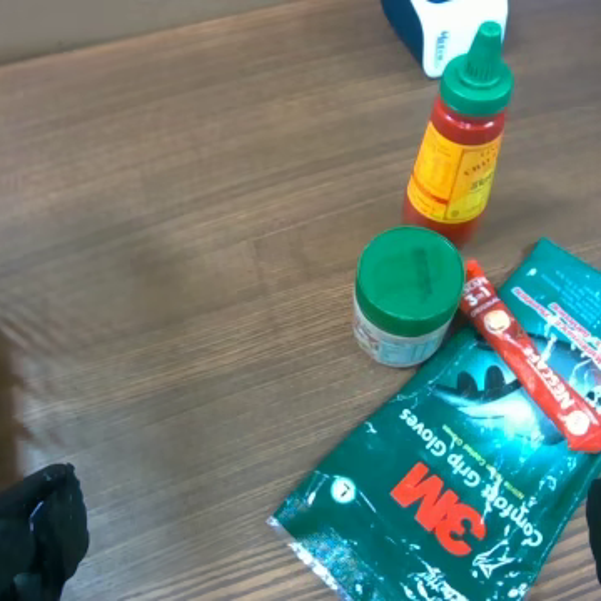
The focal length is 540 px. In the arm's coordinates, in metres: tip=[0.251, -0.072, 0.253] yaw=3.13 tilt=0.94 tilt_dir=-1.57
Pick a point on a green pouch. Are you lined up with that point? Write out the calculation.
Green pouch: at (423, 516)
Where the gripper would land, going straight down: (346, 556)
Error right in the picture ≈ 0.047 m
Error up in the picture ≈ 0.023 m
Picture right, in the arm's axes = (cos(yaw), sin(yaw)) = (cos(3.13), sin(3.13)) = (-1.000, 0.012)
Picture up, in the arm's axes = (-sin(yaw), cos(yaw)) = (-0.012, -1.000)
Move = error right × picture right + error up × picture up = 0.047 × (-1.000, 0.012) + 0.023 × (-0.012, -1.000) = (-0.047, -0.022) m
New position = tip + move = (0.251, -0.072) + (-0.047, -0.022) = (0.204, -0.094) m
Length of the move = √((-0.047)² + (-0.022)²) = 0.052 m
Lined up (within 0.02 m)? 0.052 ≥ 0.02, so no
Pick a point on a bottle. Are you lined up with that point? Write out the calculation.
Bottle: at (449, 186)
Where the gripper would land, going straight down: (346, 556)
Error right in the picture ≈ 0.067 m
Error up in the picture ≈ 0.220 m
Picture right, in the arm's axes = (cos(yaw), sin(yaw)) = (cos(3.13), sin(3.13)) = (-1.000, 0.012)
Picture up, in the arm's axes = (-sin(yaw), cos(yaw)) = (-0.012, -1.000)
Move = error right × picture right + error up × picture up = 0.067 × (-1.000, 0.012) + 0.220 × (-0.012, -1.000) = (-0.070, -0.219) m
New position = tip + move = (0.251, -0.072) + (-0.070, -0.219) = (0.181, -0.291) m
Length of the move = √((-0.070)² + (-0.219)²) = 0.230 m
Lined up (within 0.02 m)? 0.230 ≥ 0.02, so no
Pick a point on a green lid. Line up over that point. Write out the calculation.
Green lid: at (408, 277)
Where the gripper would land, going straight down: (346, 556)
Error right in the picture ≈ 0.036 m
Error up in the picture ≈ 0.149 m
Picture right, in the arm's axes = (cos(yaw), sin(yaw)) = (cos(3.13), sin(3.13)) = (-1.000, 0.012)
Picture up, in the arm's axes = (-sin(yaw), cos(yaw)) = (-0.012, -1.000)
Move = error right × picture right + error up × picture up = 0.036 × (-1.000, 0.012) + 0.149 × (-0.012, -1.000) = (-0.038, -0.149) m
New position = tip + move = (0.251, -0.072) + (-0.038, -0.149) = (0.213, -0.221) m
Length of the move = √((-0.038)² + (-0.149)²) = 0.154 m
Lined up to begin with (within 0.02 m)? 0.154 ≥ 0.02, so no
